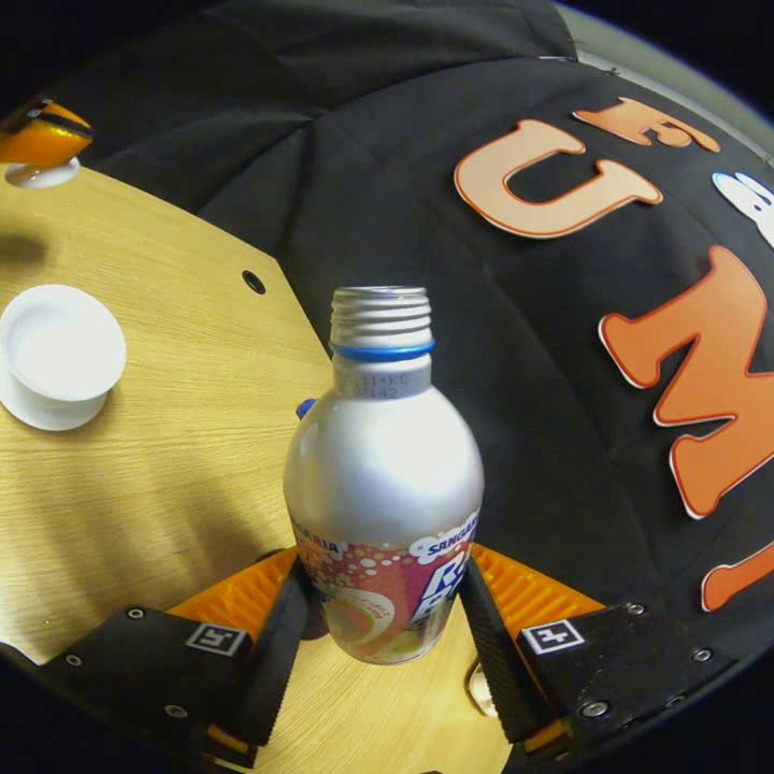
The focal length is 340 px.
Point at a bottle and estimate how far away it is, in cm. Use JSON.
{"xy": [384, 473], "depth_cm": 8.2}
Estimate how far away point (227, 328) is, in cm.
39.7
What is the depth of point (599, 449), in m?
0.366
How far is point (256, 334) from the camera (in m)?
0.439
